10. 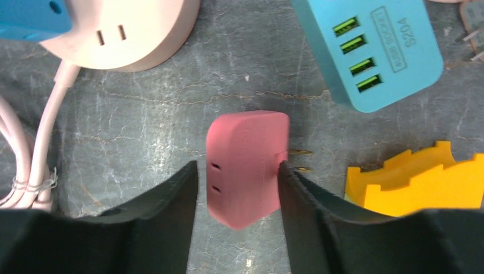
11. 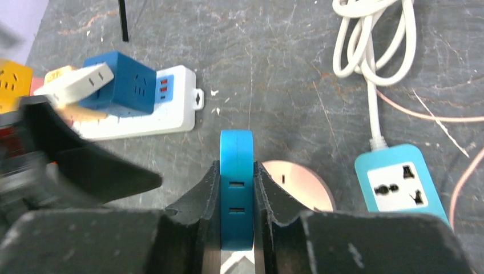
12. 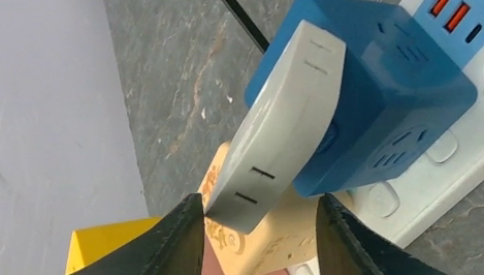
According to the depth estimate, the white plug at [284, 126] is 4.6 inches from the camera.
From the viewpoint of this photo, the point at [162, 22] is 18.5 inches away.
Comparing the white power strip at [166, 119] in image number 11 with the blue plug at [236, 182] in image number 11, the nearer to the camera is the blue plug.
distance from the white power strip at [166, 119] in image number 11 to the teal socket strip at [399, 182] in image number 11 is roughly 9.7 inches
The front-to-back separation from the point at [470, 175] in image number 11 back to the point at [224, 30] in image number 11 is 4.9 inches.
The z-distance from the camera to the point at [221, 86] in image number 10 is 6.4 inches.
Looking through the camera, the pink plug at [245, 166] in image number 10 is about 5.2 inches away.
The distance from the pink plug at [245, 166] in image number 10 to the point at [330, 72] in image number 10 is 2.8 inches.
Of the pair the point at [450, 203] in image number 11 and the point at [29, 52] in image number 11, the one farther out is the point at [29, 52] in image number 11.
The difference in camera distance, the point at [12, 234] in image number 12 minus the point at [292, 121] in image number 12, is 16.4 inches.
